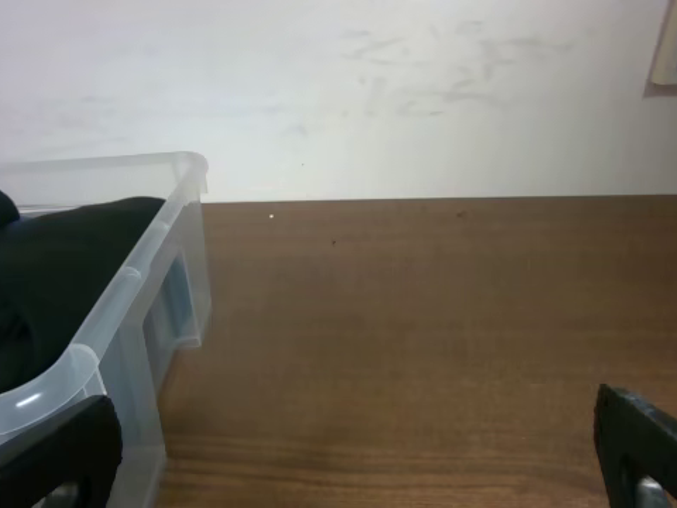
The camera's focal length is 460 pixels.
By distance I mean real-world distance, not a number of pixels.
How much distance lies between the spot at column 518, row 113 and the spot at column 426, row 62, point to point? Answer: 5.1 in.
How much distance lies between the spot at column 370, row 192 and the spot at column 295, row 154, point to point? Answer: 4.4 in.
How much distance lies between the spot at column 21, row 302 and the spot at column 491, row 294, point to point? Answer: 14.3 in.
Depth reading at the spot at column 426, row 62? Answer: 21.1 in.
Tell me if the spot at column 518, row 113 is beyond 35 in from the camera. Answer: No.
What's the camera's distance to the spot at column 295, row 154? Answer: 23.6 in.
